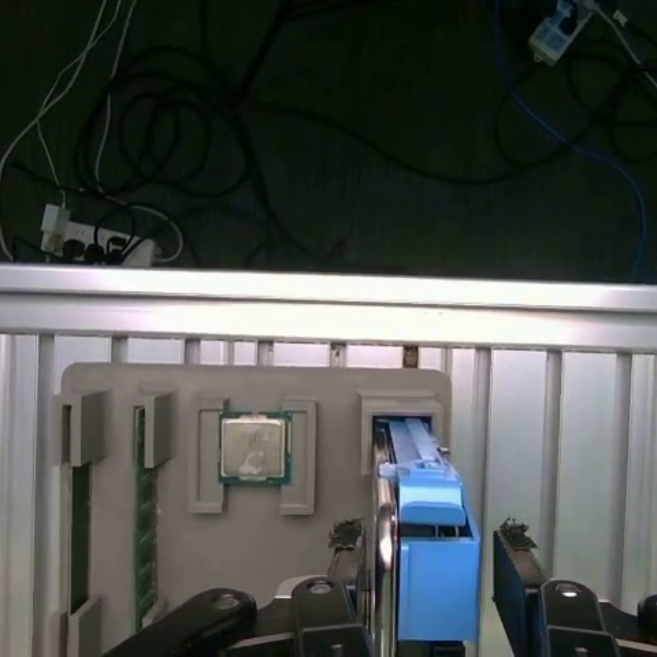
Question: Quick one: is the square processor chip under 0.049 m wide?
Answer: Yes

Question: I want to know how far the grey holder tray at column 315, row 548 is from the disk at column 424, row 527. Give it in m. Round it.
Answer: 0.17

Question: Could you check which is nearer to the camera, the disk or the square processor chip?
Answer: disk

